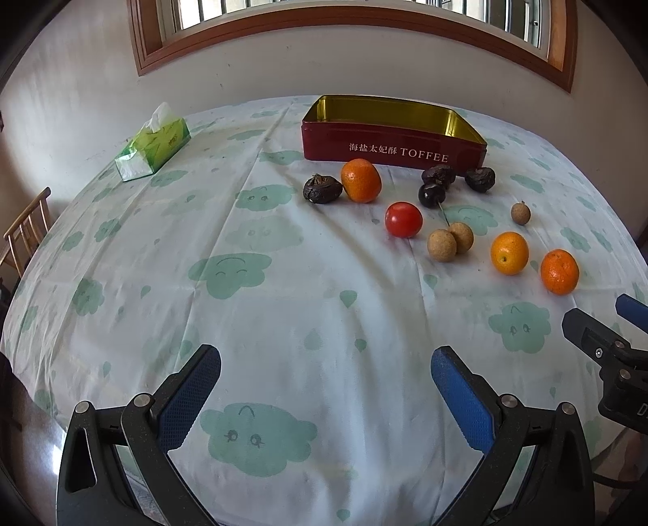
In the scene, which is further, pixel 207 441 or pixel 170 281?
pixel 170 281

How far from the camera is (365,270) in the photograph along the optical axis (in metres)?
0.18

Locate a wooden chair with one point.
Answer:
(26,231)

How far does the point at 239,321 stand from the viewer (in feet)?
0.52

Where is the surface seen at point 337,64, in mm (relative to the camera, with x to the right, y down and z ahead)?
(31, -601, 527)

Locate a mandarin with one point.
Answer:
(560, 271)

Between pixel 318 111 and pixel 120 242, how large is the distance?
1.154ft

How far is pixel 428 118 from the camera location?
348 mm

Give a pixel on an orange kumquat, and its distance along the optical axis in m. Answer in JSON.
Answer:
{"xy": [509, 253], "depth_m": 0.156}

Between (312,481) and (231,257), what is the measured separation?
172mm

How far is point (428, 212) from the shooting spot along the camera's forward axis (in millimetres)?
222

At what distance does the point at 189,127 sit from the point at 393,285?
1.961 feet

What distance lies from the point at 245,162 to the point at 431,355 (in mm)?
310

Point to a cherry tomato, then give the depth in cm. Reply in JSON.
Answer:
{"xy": [403, 219], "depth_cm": 18.5}

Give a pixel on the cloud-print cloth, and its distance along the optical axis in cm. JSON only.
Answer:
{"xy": [243, 283], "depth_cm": 17.9}

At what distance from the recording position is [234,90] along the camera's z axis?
59.2 cm

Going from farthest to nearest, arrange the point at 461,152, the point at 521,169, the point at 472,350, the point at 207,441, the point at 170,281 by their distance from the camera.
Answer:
the point at 521,169 → the point at 461,152 → the point at 170,281 → the point at 472,350 → the point at 207,441

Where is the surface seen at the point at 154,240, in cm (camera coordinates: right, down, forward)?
(-18.0, -3.5, 21.5)

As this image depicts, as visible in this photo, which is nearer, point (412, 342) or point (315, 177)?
point (412, 342)

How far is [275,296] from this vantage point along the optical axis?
17.1 centimetres

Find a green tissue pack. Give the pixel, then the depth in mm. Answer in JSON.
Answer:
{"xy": [154, 144], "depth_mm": 300}

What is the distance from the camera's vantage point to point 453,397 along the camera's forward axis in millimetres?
81

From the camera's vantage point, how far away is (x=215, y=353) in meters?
0.10
